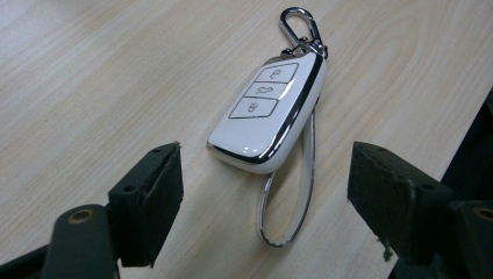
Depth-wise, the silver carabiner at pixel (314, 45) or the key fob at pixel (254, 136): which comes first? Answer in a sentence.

Looking at the silver carabiner at pixel (314, 45) and the key fob at pixel (254, 136), the camera sits closer to the key fob.

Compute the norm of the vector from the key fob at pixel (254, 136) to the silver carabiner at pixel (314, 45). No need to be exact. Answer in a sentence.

The key fob at pixel (254, 136) and the silver carabiner at pixel (314, 45) sit about 8 cm from each other.

